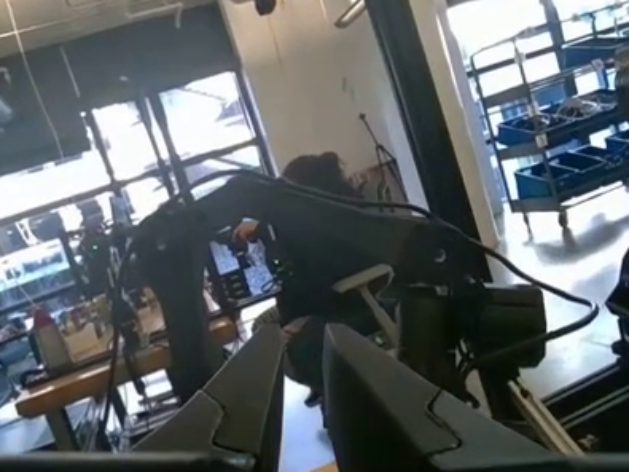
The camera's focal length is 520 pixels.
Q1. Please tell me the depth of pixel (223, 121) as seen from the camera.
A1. 172.1 in

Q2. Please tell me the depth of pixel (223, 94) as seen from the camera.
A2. 171.6 in

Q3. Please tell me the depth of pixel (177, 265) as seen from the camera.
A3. 18.6 in

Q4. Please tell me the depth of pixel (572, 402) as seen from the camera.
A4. 27.1 in

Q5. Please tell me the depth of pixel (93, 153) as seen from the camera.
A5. 152.2 in

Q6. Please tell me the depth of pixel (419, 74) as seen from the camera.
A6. 22.4 in

